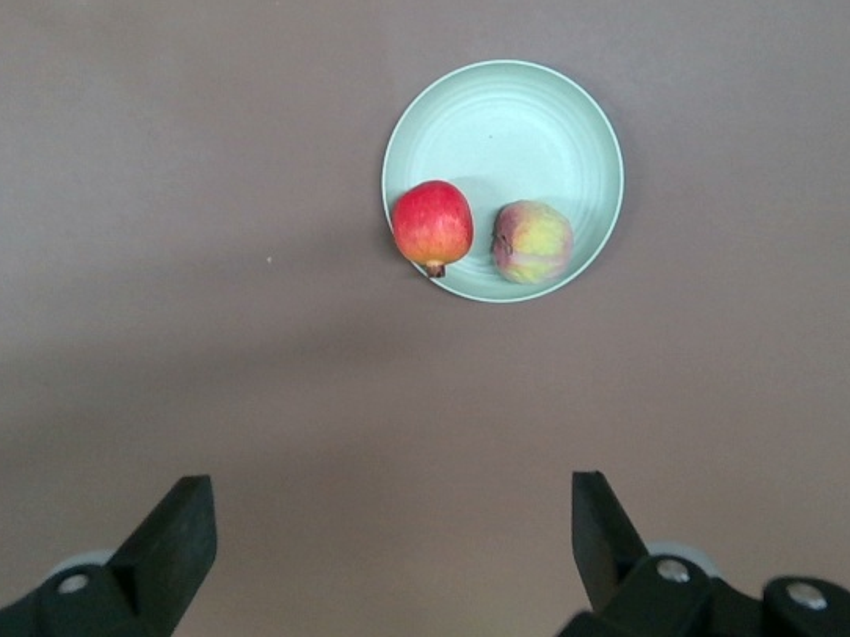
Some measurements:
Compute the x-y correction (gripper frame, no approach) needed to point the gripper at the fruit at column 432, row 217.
Right 13 millimetres, then up 57 millimetres
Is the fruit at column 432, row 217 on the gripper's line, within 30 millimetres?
No
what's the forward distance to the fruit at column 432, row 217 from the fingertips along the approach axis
~370 millimetres
